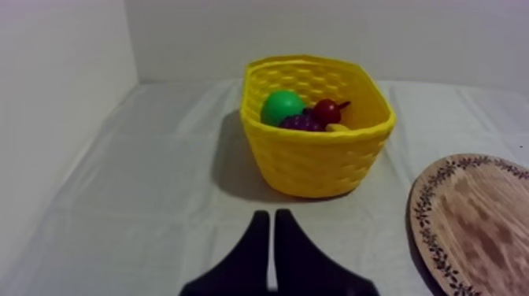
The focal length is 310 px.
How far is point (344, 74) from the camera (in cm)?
48.6
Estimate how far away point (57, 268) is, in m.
0.299
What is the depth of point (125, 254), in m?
0.326
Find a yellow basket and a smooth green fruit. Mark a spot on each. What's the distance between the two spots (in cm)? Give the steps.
Yellow basket: at (315, 164), depth ≈ 34.1 cm
Smooth green fruit: at (283, 105), depth ≈ 46.6 cm
Offset across the image ≈ 9.0 cm
Depth offset = 46.6 − 34.1 = 12.5 cm
Distance = √(offset across the image² + depth offset²) = √(9.0² + 12.5²) = 15.4 cm
